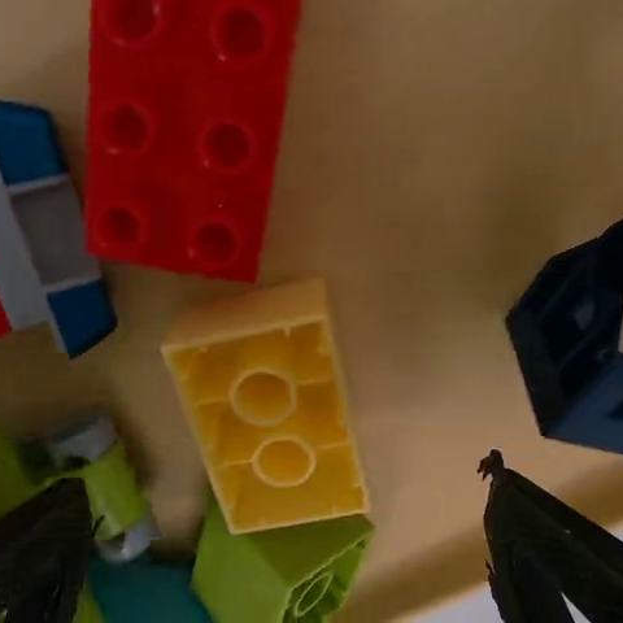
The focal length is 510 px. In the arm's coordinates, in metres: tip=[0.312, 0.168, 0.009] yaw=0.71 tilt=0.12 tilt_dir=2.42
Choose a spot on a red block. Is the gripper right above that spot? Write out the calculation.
Red block: pixel (190, 74)
Going straight down, the gripper lands at: (289, 463)
Gap right in the picture ~ -0.016 m
Gap up in the picture ~ 0.074 m
Picture right, in the arm's axes = (cos(yaw), sin(yaw)) = (cos(0.71), sin(0.71)) = (0.758, 0.652)
Picture up, in the arm's axes = (-sin(yaw), cos(yaw)) = (-0.652, 0.758)
Move = gap right * picture right + gap up * picture up = -0.016 * (0.758, 0.652) + 0.074 * (-0.652, 0.758) = (-0.060, 0.046) m
New position = tip + move = (0.312, 0.168) + (-0.060, 0.046) = (0.252, 0.214) m
Distance to move = sqrt((-0.060)**2 + 0.046**2) = 0.076 m
Lined up (within 0.02 m)? 0.076 >= 0.02, so no
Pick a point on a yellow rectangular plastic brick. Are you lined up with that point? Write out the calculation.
Yellow rectangular plastic brick: pixel (253, 364)
Going straight down, the gripper lands at: (289, 463)
Gap right in the picture ~ -0.006 m
Gap up in the picture ~ 0.024 m
Picture right, in the arm's axes = (cos(yaw), sin(yaw)) = (cos(0.71), sin(0.71)) = (0.758, 0.652)
Picture up, in the arm's axes = (-sin(yaw), cos(yaw)) = (-0.652, 0.758)
Move = gap right * picture right + gap up * picture up = -0.006 * (0.758, 0.652) + 0.024 * (-0.652, 0.758) = (-0.020, 0.014) m
New position = tip + move = (0.312, 0.168) + (-0.020, 0.014) = (0.292, 0.182) m
Distance to move = sqrt((-0.020)**2 + 0.014**2) = 0.024 m
Lined up (within 0.02 m)? 0.024 >= 0.02, so no
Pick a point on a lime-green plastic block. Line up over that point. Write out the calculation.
Lime-green plastic block: pixel (291, 574)
Going straight down, the gripper lands at: (289, 463)
Gap right in the picture ~ 0.001 m
Gap up in the picture ~ -0.028 m
Picture right, in the arm's axes = (cos(yaw), sin(yaw)) = (cos(0.71), sin(0.71)) = (0.758, 0.652)
Picture up, in the arm's axes = (-sin(yaw), cos(yaw)) = (-0.652, 0.758)
Move = gap right * picture right + gap up * picture up = 0.001 * (0.758, 0.652) + (-0.028) * (-0.652, 0.758) = (0.019, -0.021) m
New position = tip + move = (0.312, 0.168) + (0.019, -0.021) = (0.331, 0.147) m
Distance to move = sqrt(0.019**2 + (-0.021)**2) = 0.028 m
Lined up before moving (within 0.02 m)? 0.028 >= 0.02, so no
